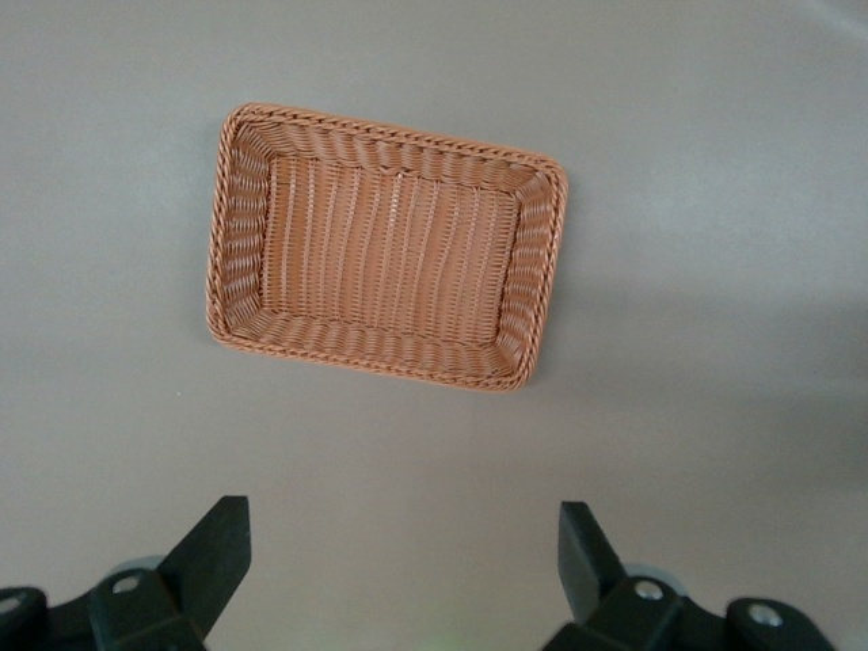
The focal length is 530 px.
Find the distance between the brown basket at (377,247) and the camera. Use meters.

0.582

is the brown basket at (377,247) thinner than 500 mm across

Yes.

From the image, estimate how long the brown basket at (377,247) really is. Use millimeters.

343

